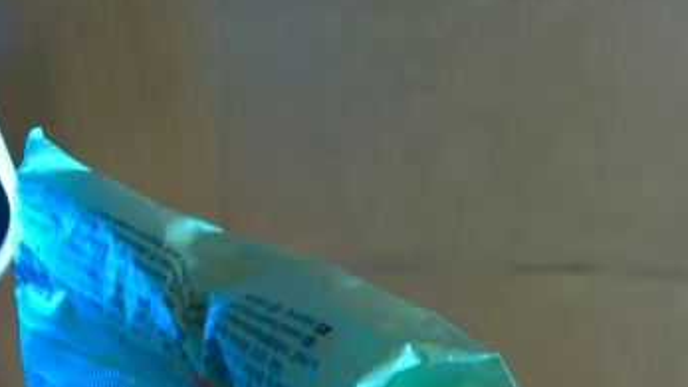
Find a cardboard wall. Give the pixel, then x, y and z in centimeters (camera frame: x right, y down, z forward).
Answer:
(627,100), at (8.6, -2.8, 20.2)

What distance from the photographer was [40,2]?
0.708 ft

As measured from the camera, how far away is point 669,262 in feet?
0.726

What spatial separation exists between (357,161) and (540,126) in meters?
0.060

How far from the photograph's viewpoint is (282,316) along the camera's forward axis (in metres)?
0.087

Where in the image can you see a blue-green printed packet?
(171, 358)

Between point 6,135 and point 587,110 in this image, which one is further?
point 6,135

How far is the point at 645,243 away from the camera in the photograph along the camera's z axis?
220 mm

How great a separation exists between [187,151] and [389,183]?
0.242ft

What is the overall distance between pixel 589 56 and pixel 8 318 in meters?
0.254

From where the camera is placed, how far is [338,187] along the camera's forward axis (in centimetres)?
22.9

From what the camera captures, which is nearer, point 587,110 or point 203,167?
point 587,110

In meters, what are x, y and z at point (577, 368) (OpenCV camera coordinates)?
(0.087, 0.066, 0.244)

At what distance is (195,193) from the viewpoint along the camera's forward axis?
23.8 centimetres

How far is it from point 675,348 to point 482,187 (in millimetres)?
93

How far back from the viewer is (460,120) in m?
0.212

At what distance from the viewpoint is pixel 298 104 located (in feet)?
0.716

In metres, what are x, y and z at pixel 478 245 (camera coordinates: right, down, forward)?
(0.047, 0.018, 0.230)
